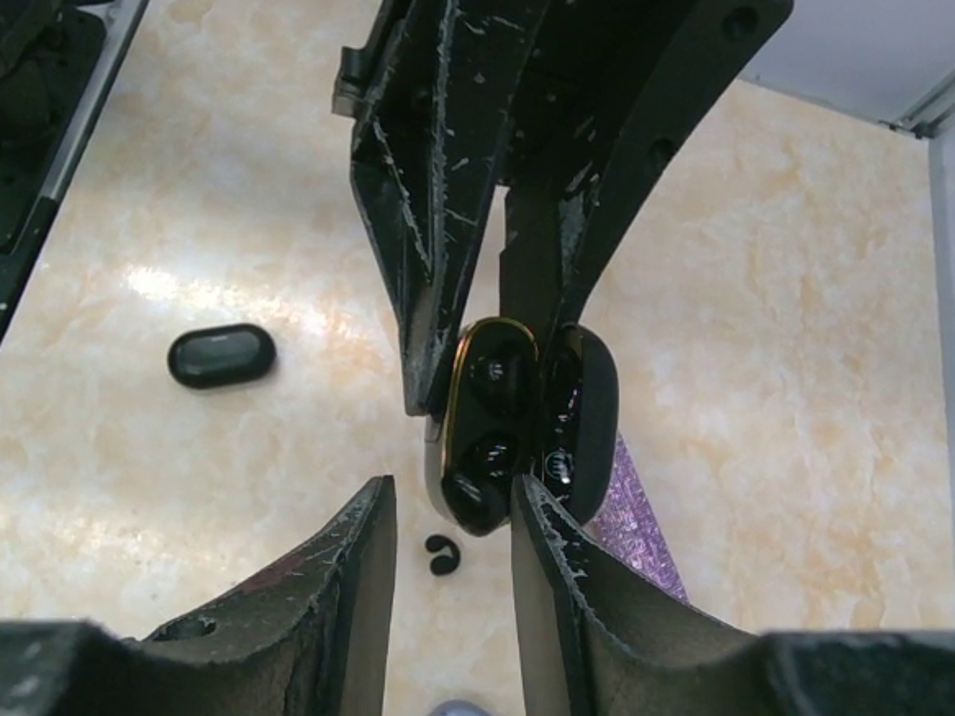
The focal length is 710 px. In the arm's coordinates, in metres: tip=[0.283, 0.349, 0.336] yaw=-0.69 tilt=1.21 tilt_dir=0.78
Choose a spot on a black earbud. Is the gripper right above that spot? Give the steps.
Black earbud: pixel (444, 564)
Where the gripper would land: (331, 589)
Offset right in the image ≈ 0.070 m
Offset up in the image ≈ 0.016 m
Image right, in the arm's axes = (cos(yaw), sin(yaw)) = (cos(-0.69), sin(-0.69)) = (0.771, -0.637)
Image up, in the arm's axes = (-sin(yaw), cos(yaw)) = (0.637, 0.771)
Move = offset right · image right + offset up · image up = 0.070 · (0.771, -0.637) + 0.016 · (0.637, 0.771) = (0.064, -0.032) m
New position = tip + move = (0.283, 0.349) + (0.064, -0.032) = (0.347, 0.317) m
Length of the move = √(0.064² + (-0.032)²) = 0.072 m
Lined up (within 0.02 m)? 0.072 ≥ 0.02, so no
